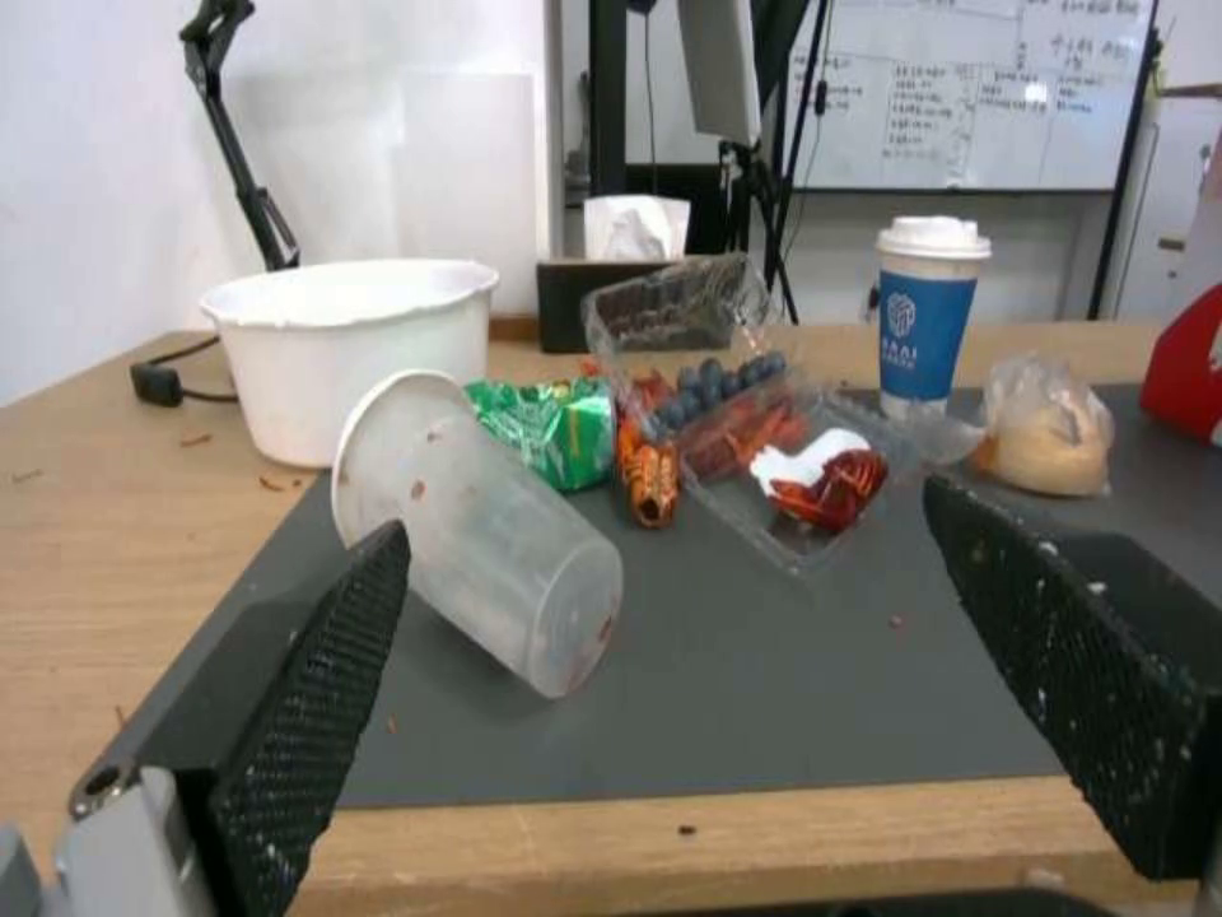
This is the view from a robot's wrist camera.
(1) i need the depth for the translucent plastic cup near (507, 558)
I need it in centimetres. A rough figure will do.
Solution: 26 centimetres
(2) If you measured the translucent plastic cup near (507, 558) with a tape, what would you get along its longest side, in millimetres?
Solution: 151 millimetres
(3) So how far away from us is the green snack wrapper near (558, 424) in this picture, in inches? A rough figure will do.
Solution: 16 inches
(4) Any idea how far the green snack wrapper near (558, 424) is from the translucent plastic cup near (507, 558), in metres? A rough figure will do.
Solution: 0.16 metres
